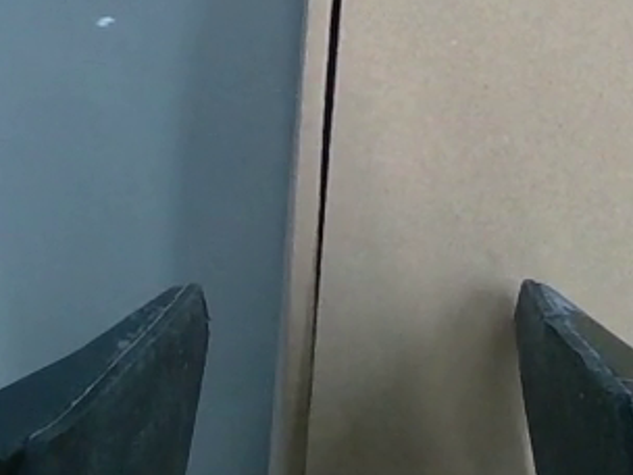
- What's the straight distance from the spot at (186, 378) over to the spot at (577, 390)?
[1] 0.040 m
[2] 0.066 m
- [2]
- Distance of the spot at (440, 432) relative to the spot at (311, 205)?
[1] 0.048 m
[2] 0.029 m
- [1]
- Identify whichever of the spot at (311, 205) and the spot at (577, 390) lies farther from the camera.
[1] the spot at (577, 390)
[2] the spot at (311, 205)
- [2]
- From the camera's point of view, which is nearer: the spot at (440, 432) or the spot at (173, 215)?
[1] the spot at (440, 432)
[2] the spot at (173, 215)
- [1]
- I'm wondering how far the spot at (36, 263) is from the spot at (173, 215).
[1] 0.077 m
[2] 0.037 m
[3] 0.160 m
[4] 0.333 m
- [2]
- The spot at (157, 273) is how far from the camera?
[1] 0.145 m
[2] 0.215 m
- [2]
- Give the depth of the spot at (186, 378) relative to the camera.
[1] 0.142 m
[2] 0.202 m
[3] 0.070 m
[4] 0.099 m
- [1]
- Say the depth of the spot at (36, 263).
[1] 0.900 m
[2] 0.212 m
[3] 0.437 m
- [2]
